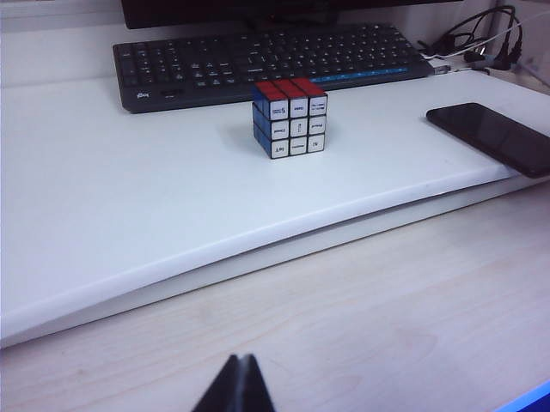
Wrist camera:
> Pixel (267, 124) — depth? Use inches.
14.3
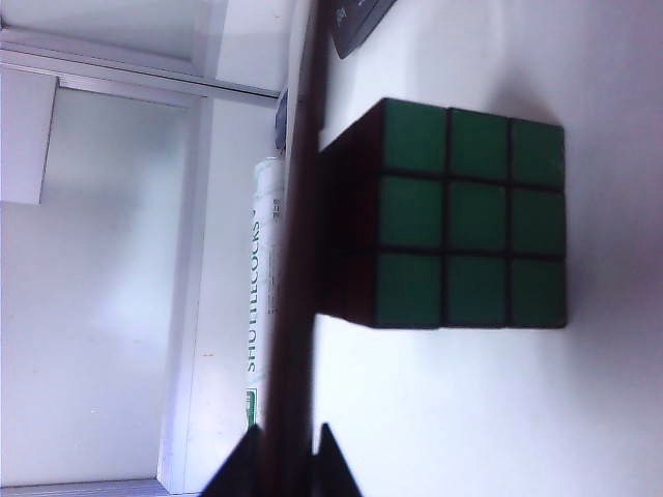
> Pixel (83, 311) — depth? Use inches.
25.1
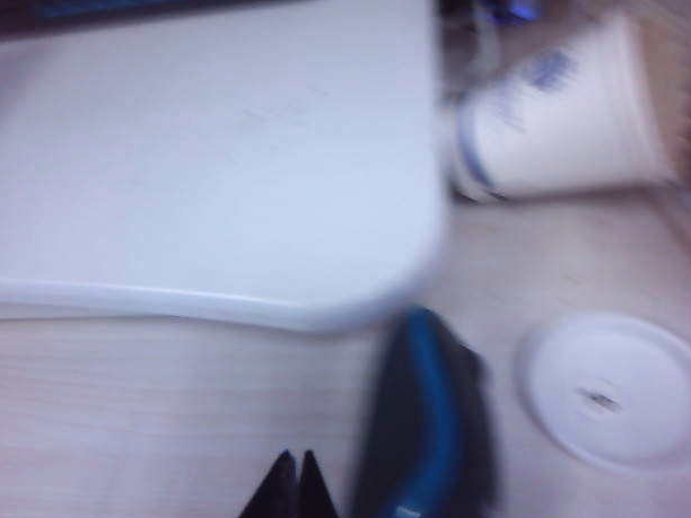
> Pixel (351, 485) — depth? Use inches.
6.3
